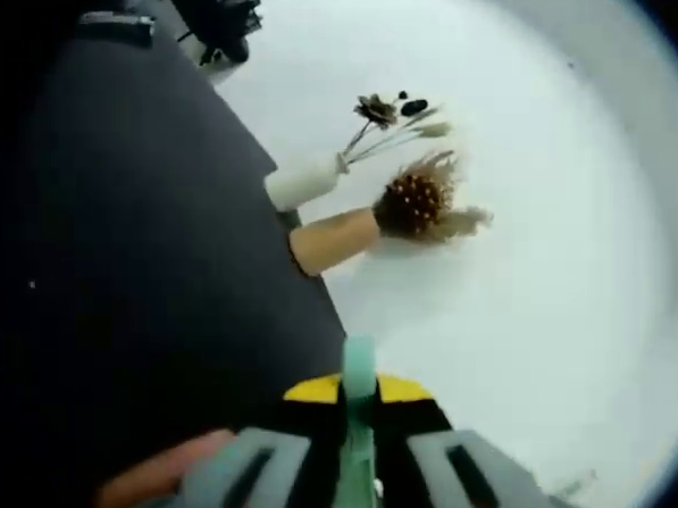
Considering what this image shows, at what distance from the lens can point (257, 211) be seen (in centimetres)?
29.6

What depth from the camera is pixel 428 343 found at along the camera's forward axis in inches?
18.18

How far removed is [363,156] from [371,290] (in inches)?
10.72

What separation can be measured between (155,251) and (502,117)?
2.636 ft

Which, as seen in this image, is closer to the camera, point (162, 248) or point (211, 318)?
point (162, 248)

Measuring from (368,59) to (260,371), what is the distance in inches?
33.73

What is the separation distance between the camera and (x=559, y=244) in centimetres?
42.6

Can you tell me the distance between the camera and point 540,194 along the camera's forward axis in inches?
17.76

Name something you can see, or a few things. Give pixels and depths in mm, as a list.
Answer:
- black tabletop (156,271): 103 mm
- similar green handle (357,379): 91 mm
- tan vase (332,239): 371 mm
- white vase (301,182): 372 mm

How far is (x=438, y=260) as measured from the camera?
0.481 m

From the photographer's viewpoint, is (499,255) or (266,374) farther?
(499,255)

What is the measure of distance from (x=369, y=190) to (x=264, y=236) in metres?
0.316

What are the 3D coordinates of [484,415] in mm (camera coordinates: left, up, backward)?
(-352, -402, -408)

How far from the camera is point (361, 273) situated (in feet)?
1.663

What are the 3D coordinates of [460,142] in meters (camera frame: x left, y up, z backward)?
(-0.303, 0.289, -0.505)

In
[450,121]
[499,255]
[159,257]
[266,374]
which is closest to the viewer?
[159,257]

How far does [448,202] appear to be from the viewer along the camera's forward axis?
422 millimetres

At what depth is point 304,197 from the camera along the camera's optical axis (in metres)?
0.389
